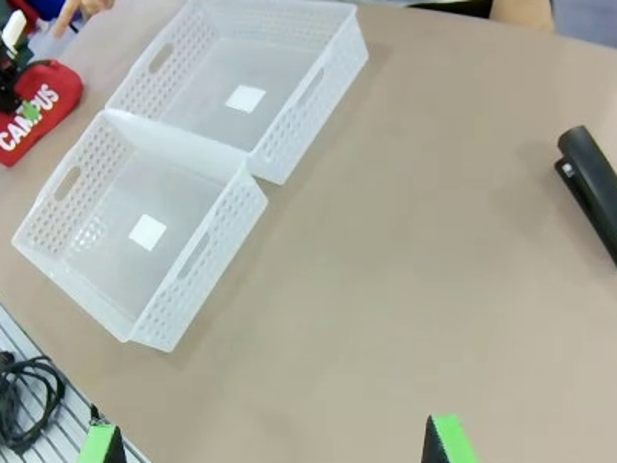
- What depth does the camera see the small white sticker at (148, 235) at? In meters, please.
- It's 0.653 m away.
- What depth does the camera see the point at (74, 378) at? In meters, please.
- It's 0.599 m away.
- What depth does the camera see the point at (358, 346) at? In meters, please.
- It's 0.480 m away.
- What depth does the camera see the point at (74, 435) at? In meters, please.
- It's 0.733 m away.
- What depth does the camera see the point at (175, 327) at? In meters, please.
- It's 0.546 m away.
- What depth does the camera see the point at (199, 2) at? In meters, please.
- It's 0.740 m away.
